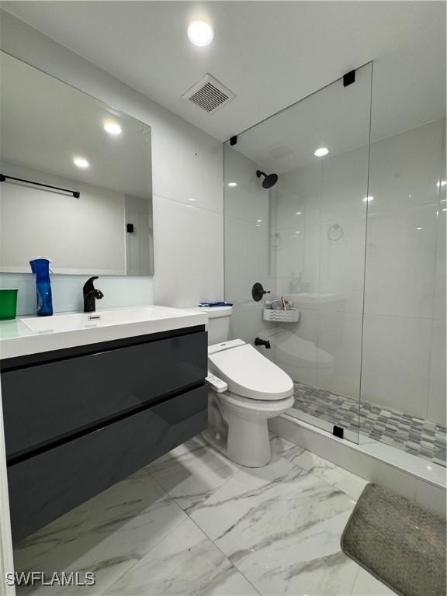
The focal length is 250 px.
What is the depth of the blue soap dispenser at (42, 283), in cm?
103.3
